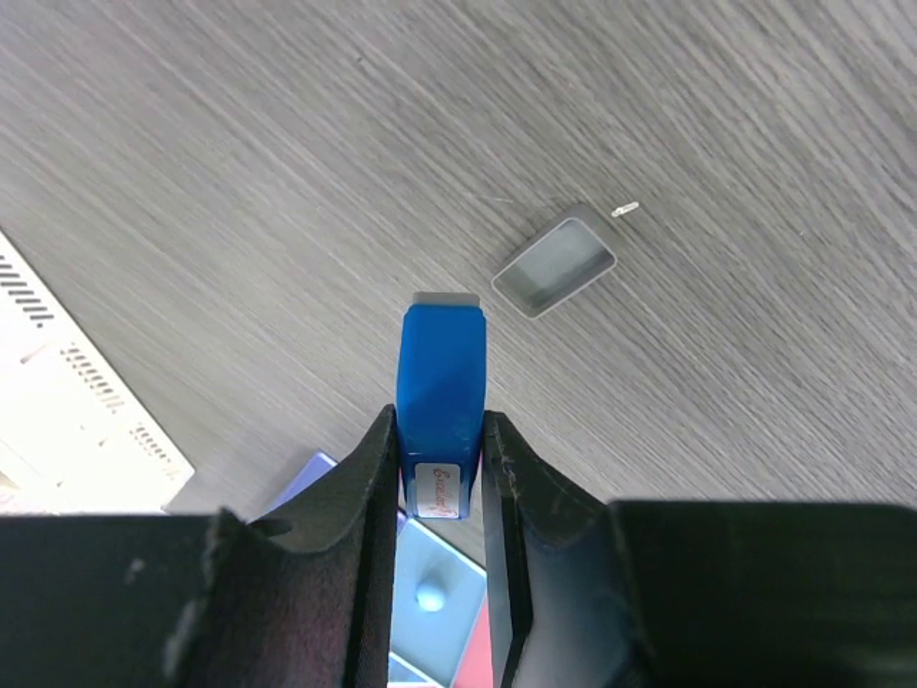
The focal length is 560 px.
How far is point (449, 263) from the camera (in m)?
0.21
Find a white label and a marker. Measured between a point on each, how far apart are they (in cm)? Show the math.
White label: pixel (437, 480), depth ≈ 13.5 cm
Marker: pixel (440, 393), depth ≈ 12.7 cm
Offset in the image plane ≈ 2.2 cm
Depth offset = 13.5 - 12.7 = 0.8 cm
Straight-line distance = sqrt(offset in the image plane^2 + depth offset^2) = sqrt(2.2^2 + 0.8^2) = 2.3 cm
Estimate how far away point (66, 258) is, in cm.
32.0
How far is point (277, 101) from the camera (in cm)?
19.3
